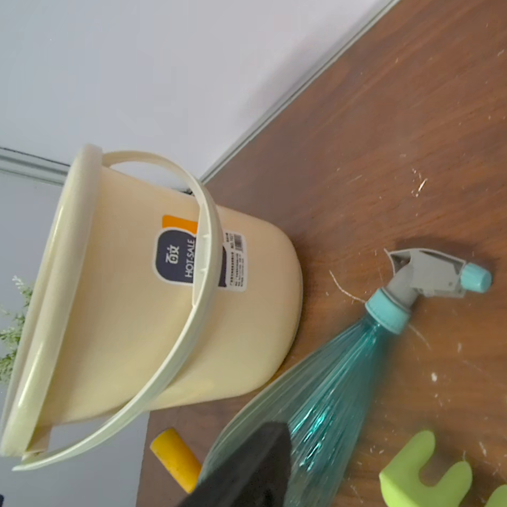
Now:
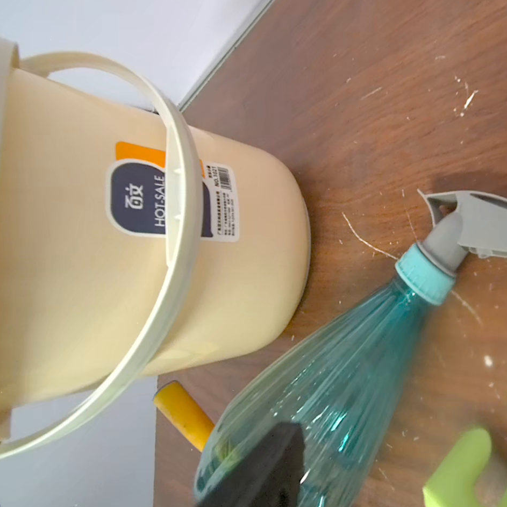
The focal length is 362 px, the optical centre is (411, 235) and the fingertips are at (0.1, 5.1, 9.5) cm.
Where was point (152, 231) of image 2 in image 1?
[183, 281]
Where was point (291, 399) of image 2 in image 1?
[279, 414]
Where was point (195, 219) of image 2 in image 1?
[215, 272]
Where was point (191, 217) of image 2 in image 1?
[212, 270]
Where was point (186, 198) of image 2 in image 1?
[210, 256]
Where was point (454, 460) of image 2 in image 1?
[405, 452]
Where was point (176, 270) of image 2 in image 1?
[198, 309]
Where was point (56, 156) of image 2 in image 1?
[123, 225]
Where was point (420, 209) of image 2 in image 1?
[387, 264]
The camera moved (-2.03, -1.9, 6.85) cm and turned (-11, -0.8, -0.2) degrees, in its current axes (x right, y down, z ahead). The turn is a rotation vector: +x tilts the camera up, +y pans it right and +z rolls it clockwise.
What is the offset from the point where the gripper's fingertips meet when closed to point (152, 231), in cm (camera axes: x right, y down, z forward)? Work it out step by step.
Match in image 1: (183, 281)
Lens distortion: small
Without the rotation = (183, 281) rotated by (11, 0.8, 0.2) degrees = (191, 210)
Disparity in x = 191 - 152 = 39 px
Pixels from centre = 191 - 411 = -220 px
Depth = (focal length * move right - pixels from centre * move ahead) / disparity = (362 * (-2.03) - (-220) * 6.85) / 39 = (-734.86 - (-1507)) / 39 = 772.14 / 39 = 19.8 cm
Right of the camera = (x - centre x) * depth / focal length = (152 - 411) * 19.8 / 362 = -14.2 cm
Down from the camera = (y - centre y) * depth / focal length = (231 - 235) * 19.8 / 362 = -0.2 cm
Offset = (right, down, depth) - fingertips = (-14.2, -0.2, 19.8) - (0.1, 5.1, 9.5) = (-14.3, -5.3, 10.3) cm
If I closed now, would that point be between the fingertips? no
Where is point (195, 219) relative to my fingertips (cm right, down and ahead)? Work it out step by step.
Match in image 1: (215, 272)
Lens distortion: small
Without the rotation = (215, 272) rotated by (11, 0.8, 0.2) degrees = (222, 202)
Disparity in x = 222 - 195 = 27 px
Pixels from centre = 222 - 411 = -189 px
Depth = (focal length * move right - pixels from centre * move ahead) / disparity = (362 * (-2.03) - (-189) * 6.85) / 27 = (-734.86 - (-1294.65)) / 27 = 559.79 / 27 = 20.7 cm
Right of the camera ≈ -12.5 cm
Down from the camera ≈ -0.8 cm
Offset = (right, down, depth) - fingertips = (-12.5, -0.8, 20.7) - (0.1, 5.1, 9.5) = (-12.6, -5.9, 11.2) cm
If I closed now, would that point be between the fingertips? no
